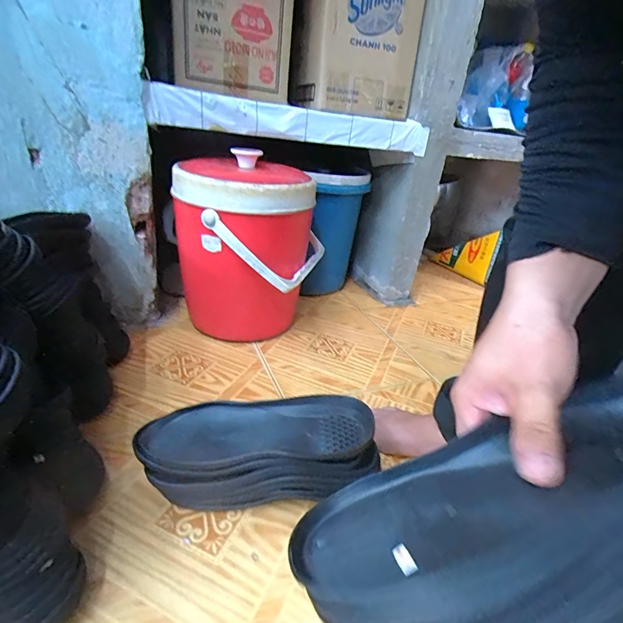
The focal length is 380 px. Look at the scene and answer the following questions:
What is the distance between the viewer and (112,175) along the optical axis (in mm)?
647

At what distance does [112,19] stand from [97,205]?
0.939ft

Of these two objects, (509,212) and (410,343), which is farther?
(509,212)

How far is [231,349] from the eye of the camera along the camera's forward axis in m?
0.74

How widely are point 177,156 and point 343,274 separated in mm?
509

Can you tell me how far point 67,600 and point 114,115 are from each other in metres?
0.65

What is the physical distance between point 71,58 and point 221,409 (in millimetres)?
550

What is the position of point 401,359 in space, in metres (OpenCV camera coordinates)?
(0.183, 0.099, 0.775)

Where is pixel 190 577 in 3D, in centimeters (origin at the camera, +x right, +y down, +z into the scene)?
(-12.2, 26.8, 38.2)

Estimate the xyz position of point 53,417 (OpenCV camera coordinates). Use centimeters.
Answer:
(-27.4, 11.3, 40.6)

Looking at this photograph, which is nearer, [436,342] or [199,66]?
[199,66]

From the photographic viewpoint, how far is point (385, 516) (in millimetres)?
228

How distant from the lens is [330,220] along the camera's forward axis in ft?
3.00

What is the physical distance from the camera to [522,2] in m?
1.14

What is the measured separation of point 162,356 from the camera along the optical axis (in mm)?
695

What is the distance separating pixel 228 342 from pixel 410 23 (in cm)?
76.2

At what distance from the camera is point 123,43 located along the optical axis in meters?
0.61

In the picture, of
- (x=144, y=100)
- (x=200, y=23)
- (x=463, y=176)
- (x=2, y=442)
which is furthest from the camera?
(x=463, y=176)

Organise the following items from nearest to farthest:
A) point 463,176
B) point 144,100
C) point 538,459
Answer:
1. point 538,459
2. point 144,100
3. point 463,176

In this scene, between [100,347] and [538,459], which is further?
[100,347]

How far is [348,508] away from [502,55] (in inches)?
54.90

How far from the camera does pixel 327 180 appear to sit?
837 millimetres

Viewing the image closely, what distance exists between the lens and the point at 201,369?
68.0 centimetres
